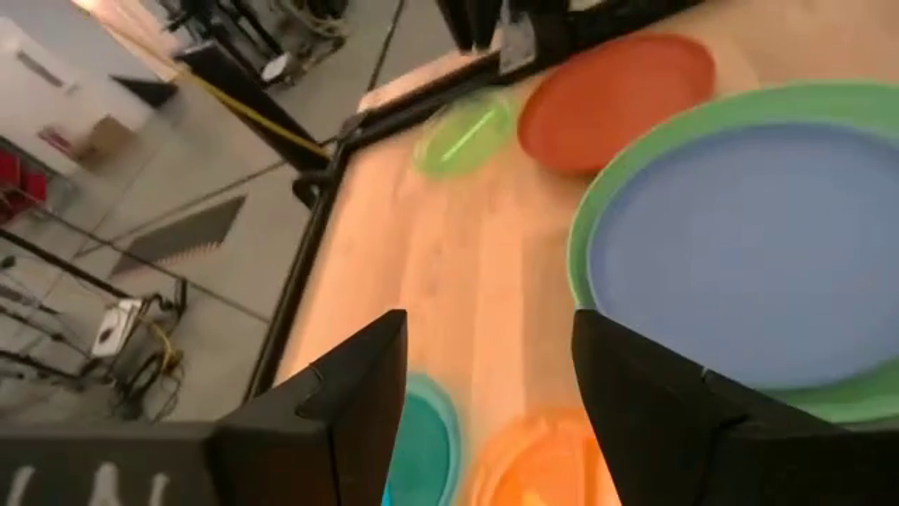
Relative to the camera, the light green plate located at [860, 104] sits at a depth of 29.8 cm.
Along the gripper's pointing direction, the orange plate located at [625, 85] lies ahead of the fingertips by 40.6 cm.
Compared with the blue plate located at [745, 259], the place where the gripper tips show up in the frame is lower.
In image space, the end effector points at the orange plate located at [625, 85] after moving up.
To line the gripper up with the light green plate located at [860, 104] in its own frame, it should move 25.9 cm to the right and 4.9 cm up.
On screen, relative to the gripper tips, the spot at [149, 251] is higher.
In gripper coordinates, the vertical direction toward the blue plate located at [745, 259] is down.
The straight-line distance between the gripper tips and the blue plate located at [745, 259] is 25.0 cm.
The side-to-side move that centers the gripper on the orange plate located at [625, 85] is 16.7 cm to the right.
